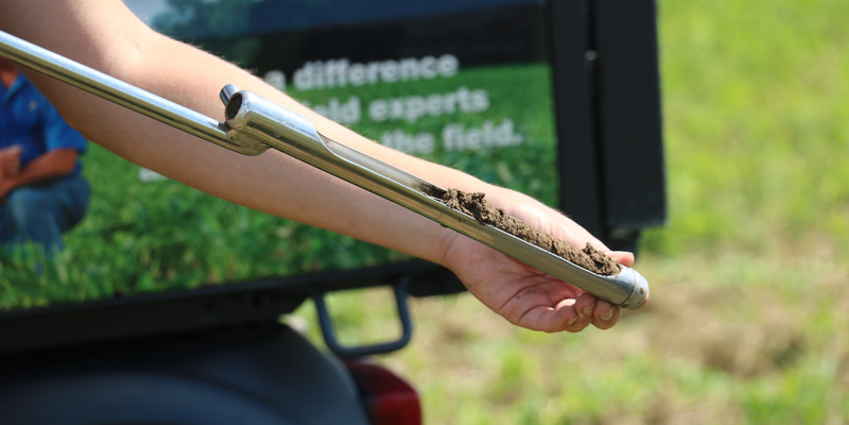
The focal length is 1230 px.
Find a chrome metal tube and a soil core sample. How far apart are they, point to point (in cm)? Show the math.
Chrome metal tube: at (413, 192), depth ≈ 105.7 cm
Soil core sample: at (529, 232), depth ≈ 110.7 cm
Gap in the image plane ≈ 10.9 cm
Depth gap = 110.7 − 105.7 = 5.0 cm
Total distance = √(gap in the image plane² + depth gap²) = √(10.9² + 5.0²) = 12.0 cm
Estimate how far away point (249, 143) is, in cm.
103.8
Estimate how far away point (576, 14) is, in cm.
154.3
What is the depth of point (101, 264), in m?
1.505
